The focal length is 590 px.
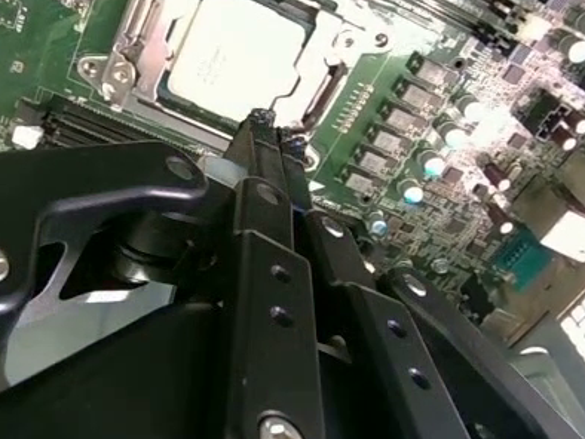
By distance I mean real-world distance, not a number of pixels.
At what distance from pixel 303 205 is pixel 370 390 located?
5.4 cm

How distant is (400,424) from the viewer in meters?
0.08

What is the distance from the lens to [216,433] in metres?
0.06

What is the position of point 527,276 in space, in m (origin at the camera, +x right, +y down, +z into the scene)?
(0.103, 0.025, 0.275)

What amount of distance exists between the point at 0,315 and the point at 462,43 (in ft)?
0.66

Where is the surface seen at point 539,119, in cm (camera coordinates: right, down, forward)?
(9.4, -3.9, 23.7)

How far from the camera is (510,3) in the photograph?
20.9 cm

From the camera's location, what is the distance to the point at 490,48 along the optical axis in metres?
0.21

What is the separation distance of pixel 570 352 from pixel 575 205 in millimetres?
58

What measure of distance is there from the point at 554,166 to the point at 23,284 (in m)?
0.24

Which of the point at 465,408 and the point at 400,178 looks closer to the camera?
the point at 465,408

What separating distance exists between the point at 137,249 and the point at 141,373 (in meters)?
0.04

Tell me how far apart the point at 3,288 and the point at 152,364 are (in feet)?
0.07

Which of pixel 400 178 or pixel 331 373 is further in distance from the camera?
pixel 400 178

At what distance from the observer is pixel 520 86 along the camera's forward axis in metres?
0.24

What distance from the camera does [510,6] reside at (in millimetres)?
209

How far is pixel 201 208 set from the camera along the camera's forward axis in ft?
0.36

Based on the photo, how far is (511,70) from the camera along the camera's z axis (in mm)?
231

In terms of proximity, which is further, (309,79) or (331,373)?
(309,79)

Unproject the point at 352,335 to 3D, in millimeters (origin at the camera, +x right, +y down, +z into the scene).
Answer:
(9, 18, 94)

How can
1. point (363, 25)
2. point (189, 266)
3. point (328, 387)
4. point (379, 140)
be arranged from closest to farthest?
point (328, 387) < point (189, 266) < point (363, 25) < point (379, 140)

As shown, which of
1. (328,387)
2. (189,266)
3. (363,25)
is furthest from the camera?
(363,25)

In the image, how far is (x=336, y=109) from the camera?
9.17 inches
